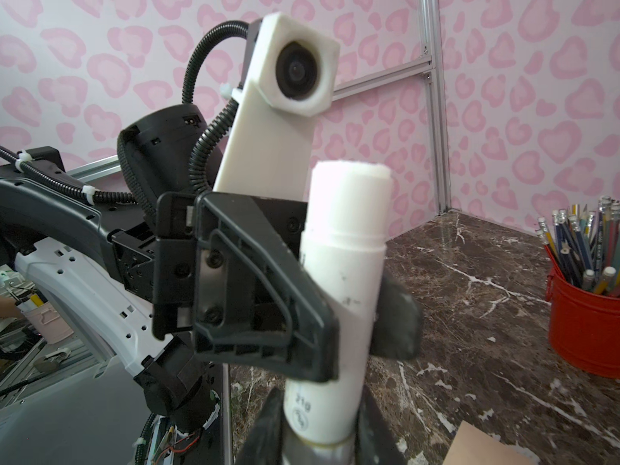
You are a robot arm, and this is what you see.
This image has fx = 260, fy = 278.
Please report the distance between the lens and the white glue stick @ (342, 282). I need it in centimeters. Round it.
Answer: 7
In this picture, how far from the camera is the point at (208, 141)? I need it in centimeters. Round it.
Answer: 16
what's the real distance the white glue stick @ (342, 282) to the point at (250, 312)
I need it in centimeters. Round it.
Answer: 6
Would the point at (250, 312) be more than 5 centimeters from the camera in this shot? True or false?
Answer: True.
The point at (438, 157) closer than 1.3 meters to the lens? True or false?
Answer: True.
